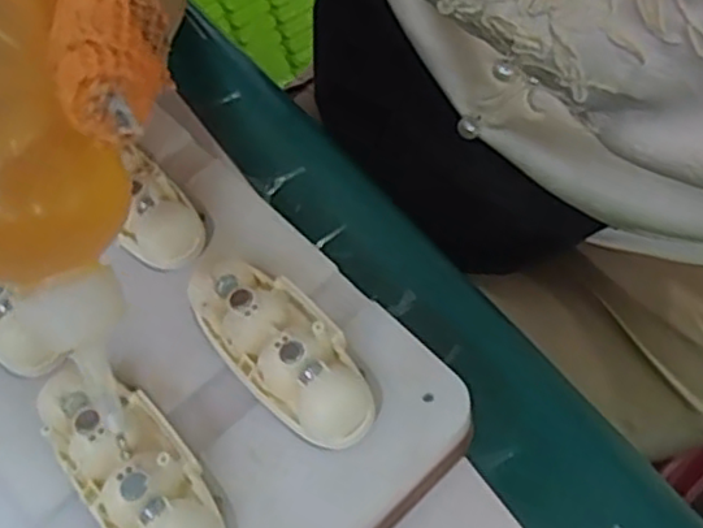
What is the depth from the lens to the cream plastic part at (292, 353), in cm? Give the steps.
Edge pixels: (201, 266), (367, 432)
Physical span across the view ≈ 6.0 cm
Span in pixels = √((367 - 201)² + (432 - 266)²) = 235 px
Focal length ≈ 790 px
Distance from the camera = focal length · physical span / span in pixels = 790 · 6.0 / 235 = 20.2 cm
